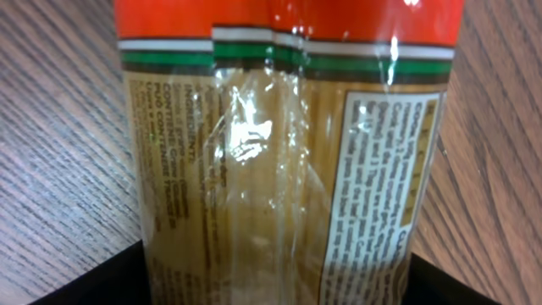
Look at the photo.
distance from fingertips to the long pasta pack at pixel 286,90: 0.06 m
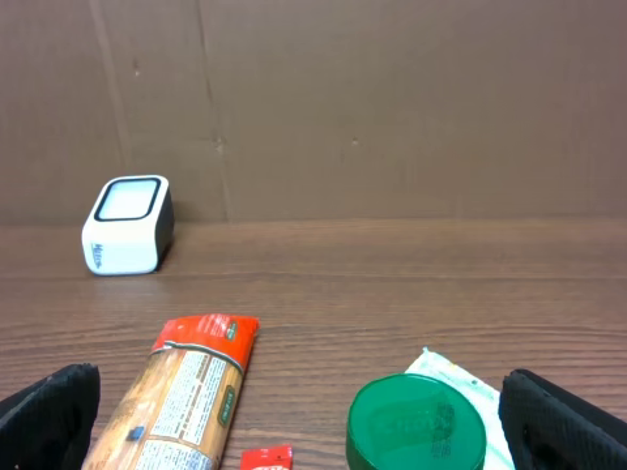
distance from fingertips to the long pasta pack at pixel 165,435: 0.21 m
